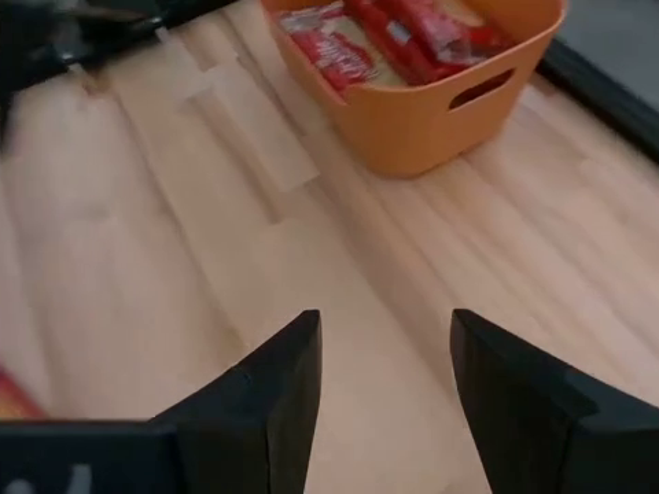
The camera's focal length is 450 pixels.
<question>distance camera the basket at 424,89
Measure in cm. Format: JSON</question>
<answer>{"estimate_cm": 29.4}</answer>
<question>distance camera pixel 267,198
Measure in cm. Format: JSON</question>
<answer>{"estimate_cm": 41.0}</answer>
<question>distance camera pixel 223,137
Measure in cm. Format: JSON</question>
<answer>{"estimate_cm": 45.4}</answer>
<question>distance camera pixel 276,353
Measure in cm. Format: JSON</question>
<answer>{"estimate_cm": 8.0}</answer>
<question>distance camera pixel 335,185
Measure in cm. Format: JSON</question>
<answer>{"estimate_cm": 40.9}</answer>
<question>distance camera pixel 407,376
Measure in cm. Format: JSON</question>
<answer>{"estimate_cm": 31.7}</answer>
